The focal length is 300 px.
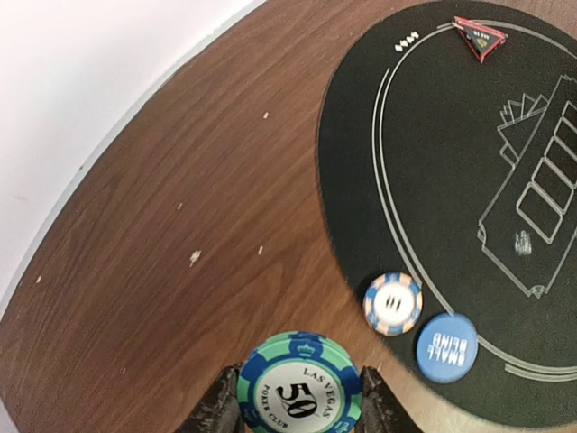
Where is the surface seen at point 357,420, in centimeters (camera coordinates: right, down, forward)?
(1.9, 6.2, 8.2)

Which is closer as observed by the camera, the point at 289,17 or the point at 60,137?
the point at 60,137

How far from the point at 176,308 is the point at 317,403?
0.589ft

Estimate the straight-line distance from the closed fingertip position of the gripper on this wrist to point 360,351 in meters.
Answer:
0.123

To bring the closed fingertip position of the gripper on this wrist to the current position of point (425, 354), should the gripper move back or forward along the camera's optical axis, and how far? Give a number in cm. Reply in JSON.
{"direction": "forward", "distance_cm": 9.6}

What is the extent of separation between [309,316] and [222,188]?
0.412ft

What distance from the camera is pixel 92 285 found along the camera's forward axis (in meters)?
0.243

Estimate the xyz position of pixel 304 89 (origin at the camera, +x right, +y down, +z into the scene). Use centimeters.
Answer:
(0.7, -12.7, 26.5)

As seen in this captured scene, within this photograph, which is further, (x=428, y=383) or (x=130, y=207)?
(x=130, y=207)

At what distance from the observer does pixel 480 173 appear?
0.221 meters

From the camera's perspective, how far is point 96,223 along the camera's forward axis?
260 millimetres

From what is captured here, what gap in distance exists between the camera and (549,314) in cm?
18.2

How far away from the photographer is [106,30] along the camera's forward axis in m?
0.218

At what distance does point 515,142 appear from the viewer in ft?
0.734

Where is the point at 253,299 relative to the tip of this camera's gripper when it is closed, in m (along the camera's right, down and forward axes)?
(-0.033, 0.003, 0.129)

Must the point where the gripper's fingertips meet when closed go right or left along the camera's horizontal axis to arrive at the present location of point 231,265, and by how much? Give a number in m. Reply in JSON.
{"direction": "left", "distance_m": 0.052}

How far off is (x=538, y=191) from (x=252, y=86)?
0.286 m

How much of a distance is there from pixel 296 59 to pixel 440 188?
0.189 metres

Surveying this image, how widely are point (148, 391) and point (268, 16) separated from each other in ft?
1.353

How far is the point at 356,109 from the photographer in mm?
250

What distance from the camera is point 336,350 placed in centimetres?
8.5

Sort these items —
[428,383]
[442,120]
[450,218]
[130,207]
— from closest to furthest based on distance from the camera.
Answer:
1. [428,383]
2. [450,218]
3. [442,120]
4. [130,207]

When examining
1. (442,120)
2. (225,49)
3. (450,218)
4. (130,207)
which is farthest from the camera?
(225,49)

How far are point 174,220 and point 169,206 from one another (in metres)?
0.015

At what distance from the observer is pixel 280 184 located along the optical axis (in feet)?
0.797

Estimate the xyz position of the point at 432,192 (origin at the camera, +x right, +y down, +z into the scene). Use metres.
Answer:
(0.107, -0.026, 0.223)

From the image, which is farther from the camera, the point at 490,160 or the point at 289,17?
the point at 289,17
